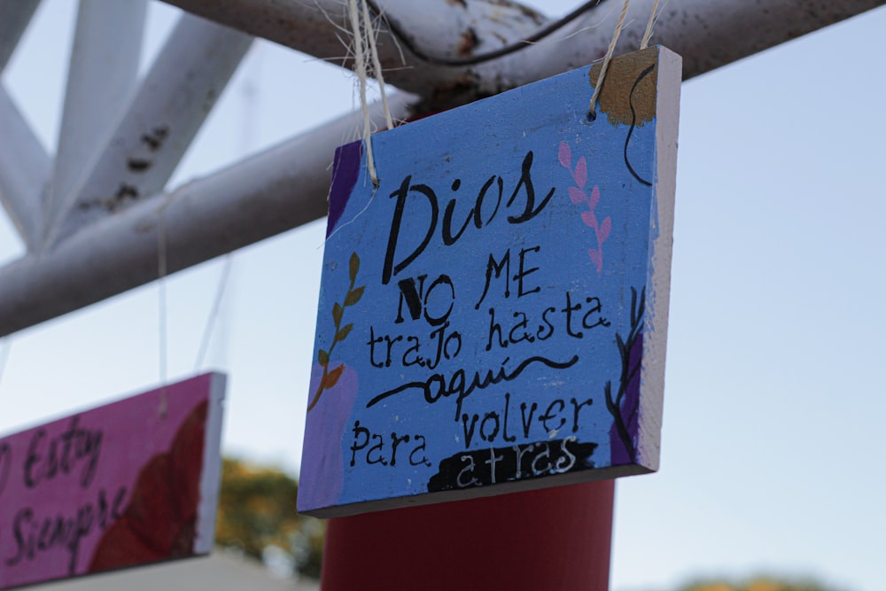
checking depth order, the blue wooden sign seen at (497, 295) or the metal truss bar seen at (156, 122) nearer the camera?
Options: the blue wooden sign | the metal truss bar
the blue wooden sign
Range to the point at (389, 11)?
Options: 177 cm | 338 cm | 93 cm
177 cm
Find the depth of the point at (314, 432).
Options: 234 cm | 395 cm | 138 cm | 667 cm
138 cm
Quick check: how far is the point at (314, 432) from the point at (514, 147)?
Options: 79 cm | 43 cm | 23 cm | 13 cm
23 cm
